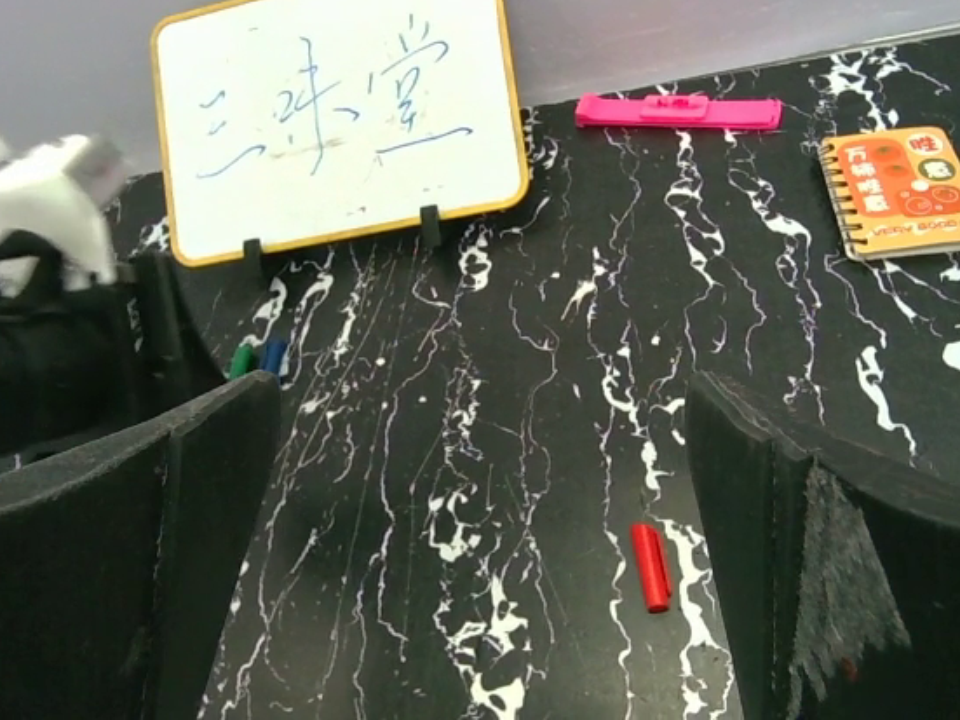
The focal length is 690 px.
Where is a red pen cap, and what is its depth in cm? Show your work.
Pixel: (652, 565)
Edge pixels: (644, 523), (661, 612)
Apparent size = √((661 - 644)² + (612 - 523)²) = 91 px
Physical size ≈ 4.3 cm
Distance from the camera = focal length × physical size / apparent size = 690 × 4.3 / 91 = 32.6 cm
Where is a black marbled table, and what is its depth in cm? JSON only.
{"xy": [535, 407], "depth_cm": 42.5}
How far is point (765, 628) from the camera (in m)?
0.104
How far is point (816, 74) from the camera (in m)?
0.536
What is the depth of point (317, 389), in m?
0.477
